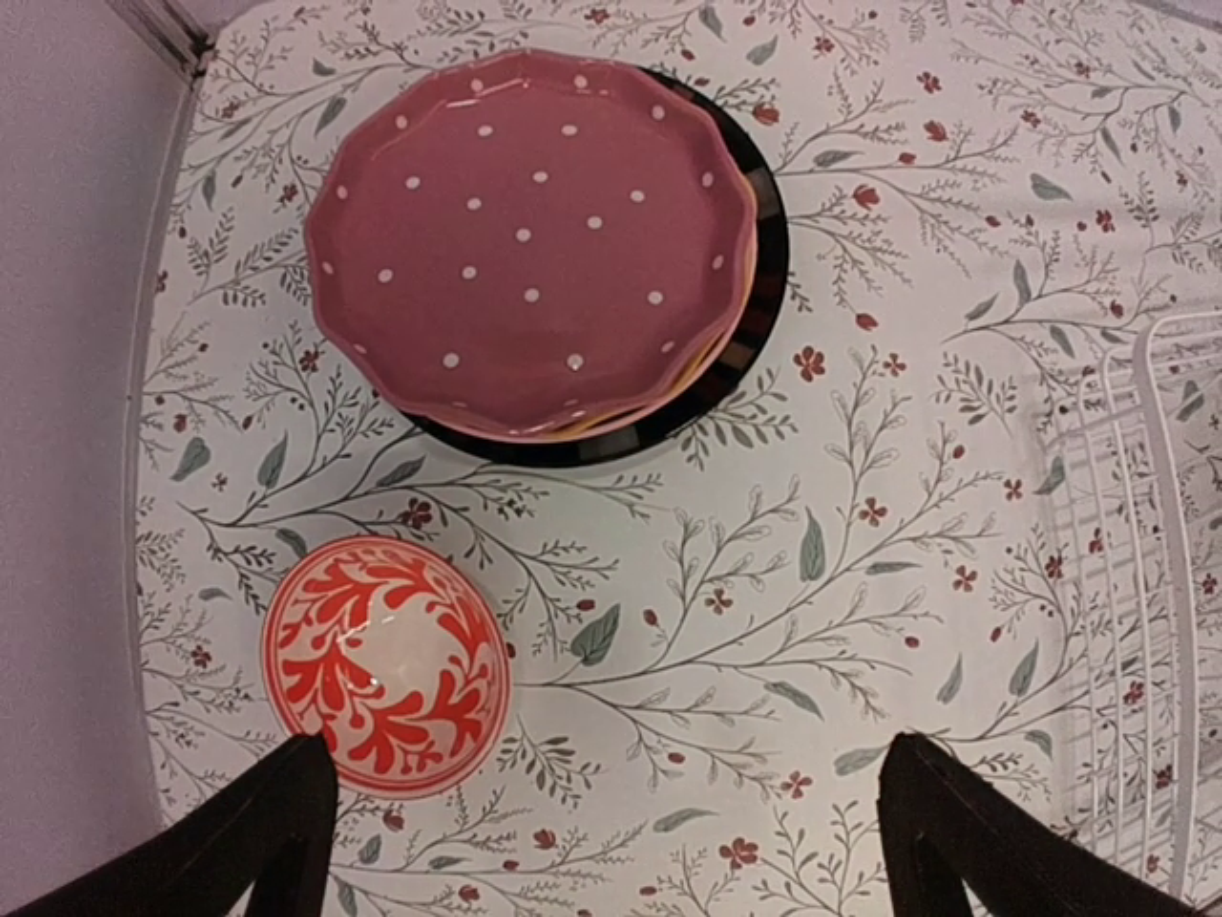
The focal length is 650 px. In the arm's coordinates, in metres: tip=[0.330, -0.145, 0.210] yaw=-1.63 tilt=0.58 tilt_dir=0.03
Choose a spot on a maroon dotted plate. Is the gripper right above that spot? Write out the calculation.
Maroon dotted plate: at (526, 239)
Where the gripper would land: (632, 620)
Error right in the picture: about -0.045 m
Error up in the picture: about 0.167 m
Picture right, in the arm's axes = (cos(yaw), sin(yaw)) = (cos(-1.63), sin(-1.63)) = (-0.059, -0.998)
Picture up, in the arm's axes = (-sin(yaw), cos(yaw)) = (0.998, -0.059)
Move = error right * picture right + error up * picture up = -0.045 * (-0.059, -0.998) + 0.167 * (0.998, -0.059) = (0.169, 0.035) m
Goal = tip + move = (0.330, -0.145) + (0.169, 0.035) = (0.499, -0.110) m
Length of the move = sqrt(0.169^2 + 0.035^2) = 0.173 m
Lined up (within 0.02 m)? 0.173 >= 0.02, so no
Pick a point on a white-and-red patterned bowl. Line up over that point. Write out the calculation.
White-and-red patterned bowl: at (382, 663)
Where the gripper would land: (632, 620)
Error right in the picture: about -0.119 m
Error up in the picture: about -0.023 m
Picture right, in the arm's axes = (cos(yaw), sin(yaw)) = (cos(-1.63), sin(-1.63)) = (-0.059, -0.998)
Picture up, in the arm's axes = (-sin(yaw), cos(yaw)) = (0.998, -0.059)
Move = error right * picture right + error up * picture up = -0.119 * (-0.059, -0.998) + (-0.023) * (0.998, -0.059) = (-0.016, 0.120) m
Goal = tip + move = (0.330, -0.145) + (-0.016, 0.120) = (0.314, -0.025) m
Length of the move = sqrt((-0.016)^2 + 0.120^2) = 0.121 m
Lined up to begin with (within 0.02 m)? 0.121 >= 0.02, so no
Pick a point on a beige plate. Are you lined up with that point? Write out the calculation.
Beige plate: at (716, 348)
Where the gripper would land: (632, 620)
Error right in the picture: about 0.037 m
Error up in the picture: about 0.119 m
Picture right, in the arm's axes = (cos(yaw), sin(yaw)) = (cos(-1.63), sin(-1.63)) = (-0.059, -0.998)
Picture up, in the arm's axes = (-sin(yaw), cos(yaw)) = (0.998, -0.059)
Move = error right * picture right + error up * picture up = 0.037 * (-0.059, -0.998) + 0.119 * (0.998, -0.059) = (0.117, -0.044) m
Goal = tip + move = (0.330, -0.145) + (0.117, -0.044) = (0.447, -0.189) m
Length of the move = sqrt(0.117^2 + (-0.044)^2) = 0.125 m
Lined up (within 0.02 m)? 0.125 >= 0.02, so no
